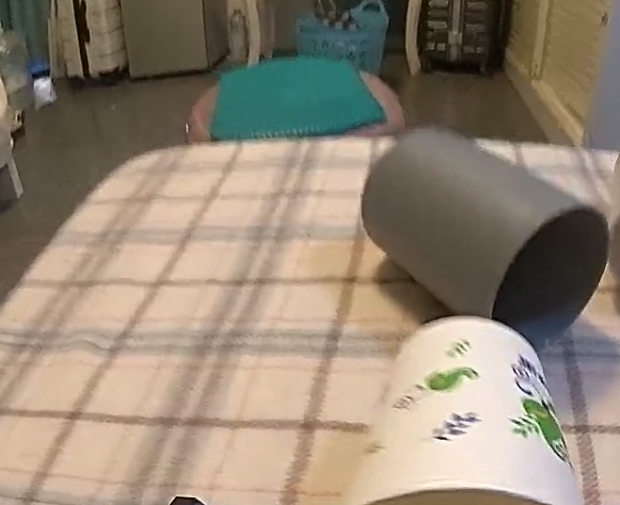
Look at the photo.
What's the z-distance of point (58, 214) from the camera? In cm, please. Somewhere near 155 centimetres.
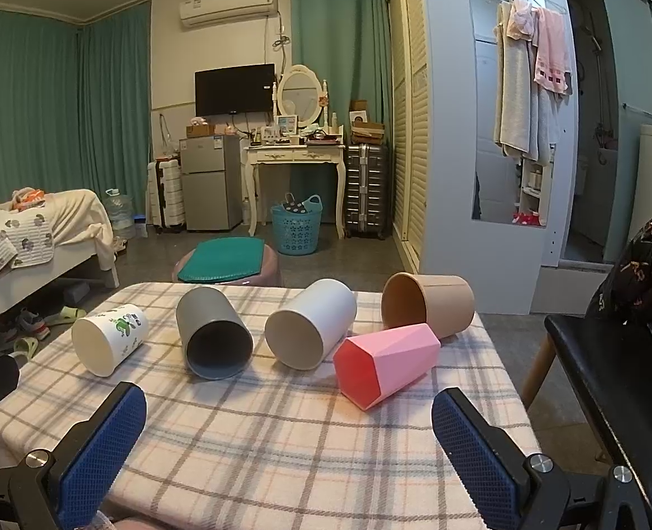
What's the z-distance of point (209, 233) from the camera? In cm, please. Somewhere near 280 centimetres.
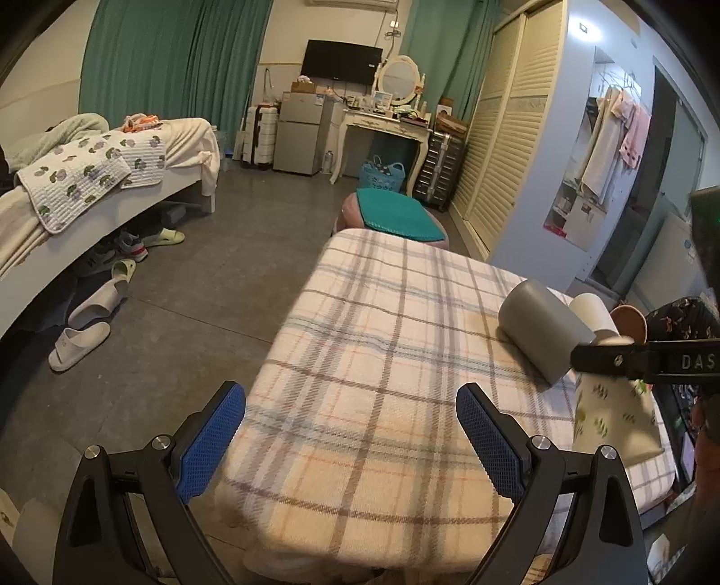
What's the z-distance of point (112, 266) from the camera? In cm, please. Somewhere near 88 centimetres.
